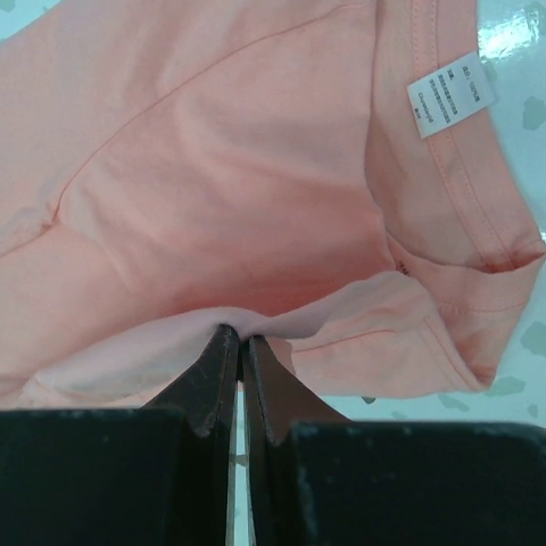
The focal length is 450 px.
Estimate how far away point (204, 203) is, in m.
0.261
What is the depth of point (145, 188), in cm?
26.8
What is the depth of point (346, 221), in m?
0.241
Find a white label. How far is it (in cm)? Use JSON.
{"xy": [452, 93], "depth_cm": 20.6}
